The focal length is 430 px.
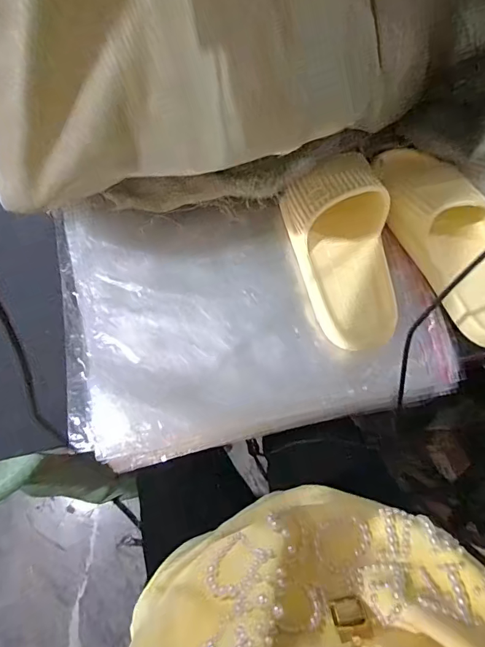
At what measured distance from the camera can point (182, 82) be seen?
0.902 feet

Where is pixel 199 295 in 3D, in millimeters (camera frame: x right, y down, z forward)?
(-49, -32, 489)

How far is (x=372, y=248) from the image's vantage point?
482 millimetres

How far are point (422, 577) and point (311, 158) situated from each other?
1.277 feet

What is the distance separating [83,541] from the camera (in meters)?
1.149

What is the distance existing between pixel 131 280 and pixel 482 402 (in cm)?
65.2

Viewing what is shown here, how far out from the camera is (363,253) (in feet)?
1.586

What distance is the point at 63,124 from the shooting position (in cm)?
30.1

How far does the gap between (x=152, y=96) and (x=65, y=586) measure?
126.5cm

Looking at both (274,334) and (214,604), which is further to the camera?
(274,334)

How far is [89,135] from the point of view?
0.312m

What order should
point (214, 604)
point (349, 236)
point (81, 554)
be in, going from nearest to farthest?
point (214, 604)
point (349, 236)
point (81, 554)

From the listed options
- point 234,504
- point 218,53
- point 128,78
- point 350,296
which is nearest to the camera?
point 218,53

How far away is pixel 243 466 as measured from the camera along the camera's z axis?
697mm

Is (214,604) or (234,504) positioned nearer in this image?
(214,604)

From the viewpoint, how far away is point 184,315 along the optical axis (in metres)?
0.482

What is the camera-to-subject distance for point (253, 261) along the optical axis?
1.635ft

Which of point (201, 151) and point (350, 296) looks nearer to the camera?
point (201, 151)

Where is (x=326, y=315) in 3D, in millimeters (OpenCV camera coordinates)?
(89, -8, 460)

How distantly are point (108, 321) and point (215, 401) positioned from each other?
0.145 meters

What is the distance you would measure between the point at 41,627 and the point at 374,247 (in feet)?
4.193

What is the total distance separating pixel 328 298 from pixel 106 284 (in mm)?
248

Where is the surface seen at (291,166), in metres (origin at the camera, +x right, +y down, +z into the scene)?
(0.052, -0.167, 0.456)
